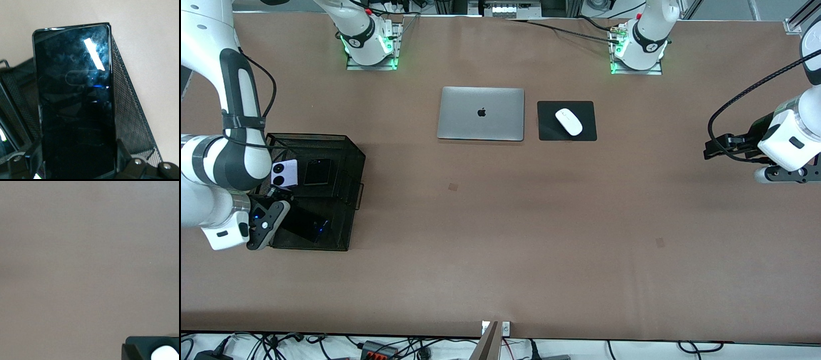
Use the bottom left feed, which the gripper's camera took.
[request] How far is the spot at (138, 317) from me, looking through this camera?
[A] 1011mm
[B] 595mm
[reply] [B] 595mm
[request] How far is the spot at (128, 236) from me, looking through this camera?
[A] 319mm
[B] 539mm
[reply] [B] 539mm
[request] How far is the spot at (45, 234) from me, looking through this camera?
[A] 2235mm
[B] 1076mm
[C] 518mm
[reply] [C] 518mm
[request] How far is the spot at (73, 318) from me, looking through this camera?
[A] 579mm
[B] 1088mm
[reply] [A] 579mm
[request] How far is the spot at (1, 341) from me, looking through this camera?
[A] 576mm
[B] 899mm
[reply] [A] 576mm
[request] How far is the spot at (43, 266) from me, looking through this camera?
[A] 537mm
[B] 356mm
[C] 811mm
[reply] [A] 537mm
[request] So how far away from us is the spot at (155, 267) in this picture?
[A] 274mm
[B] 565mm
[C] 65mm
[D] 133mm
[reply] [B] 565mm
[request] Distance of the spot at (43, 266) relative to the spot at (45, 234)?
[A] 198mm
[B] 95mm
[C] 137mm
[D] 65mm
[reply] [D] 65mm
